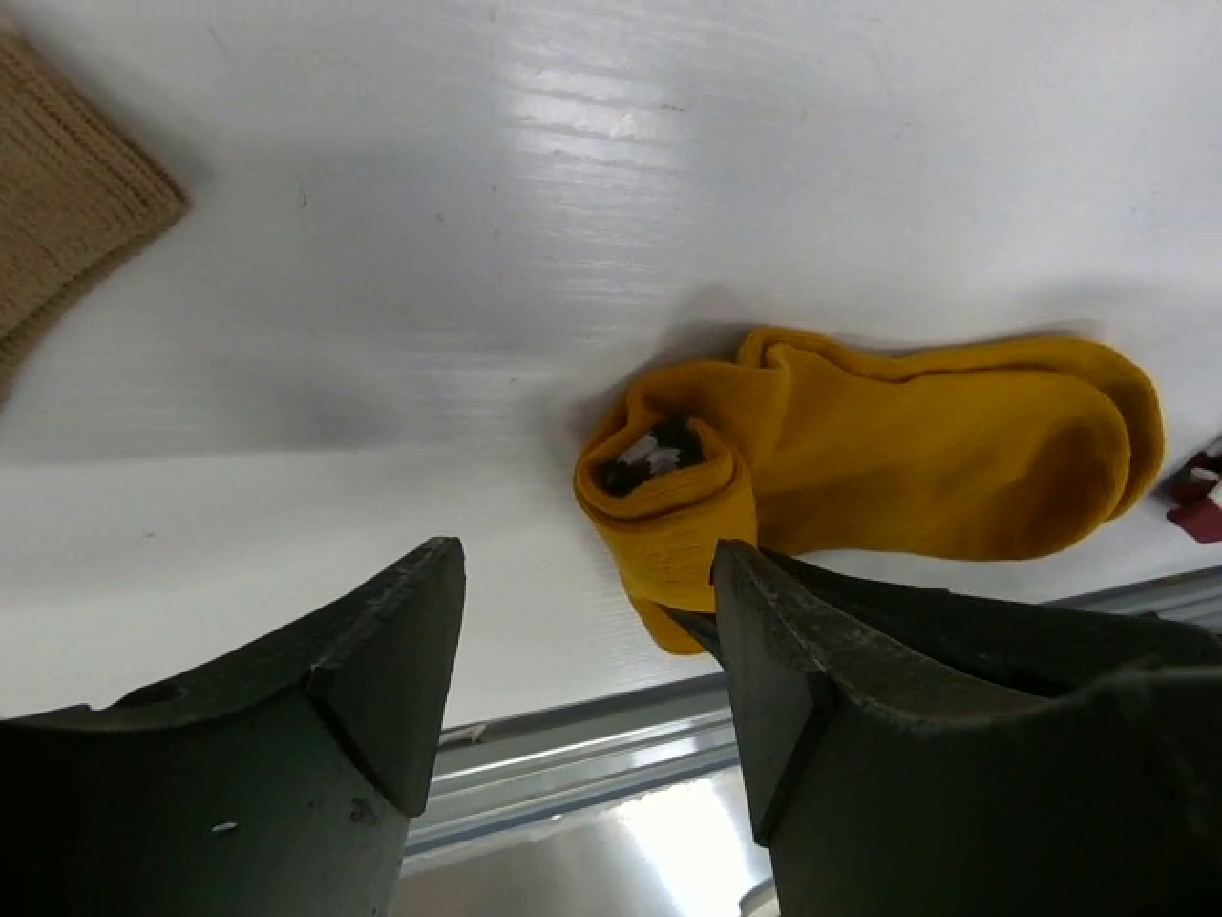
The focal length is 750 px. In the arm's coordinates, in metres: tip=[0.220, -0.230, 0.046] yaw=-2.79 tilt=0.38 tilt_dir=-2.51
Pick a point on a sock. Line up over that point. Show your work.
Sock: at (990, 449)
Going straight down, the gripper lands at: (532, 432)
Offset right in the image ≈ 0.141 m
Offset up in the image ≈ -0.044 m
Image right, in the arm's axes = (cos(yaw), sin(yaw)) = (cos(-2.79), sin(-2.79)) = (-0.939, -0.344)
Image up, in the arm's axes = (-sin(yaw), cos(yaw)) = (0.344, -0.939)
Move = offset right × image right + offset up × image up = 0.141 × (-0.939, -0.344) + (-0.044) × (0.344, -0.939) = (-0.148, -0.007) m
Goal = tip + move = (0.220, -0.230) + (-0.148, -0.007) = (0.072, -0.237) m
Length of the move = √((-0.148)² + (-0.007)²) = 0.148 m
Lined up to begin with (within 0.02 m)? 0.148 ≥ 0.02, so no
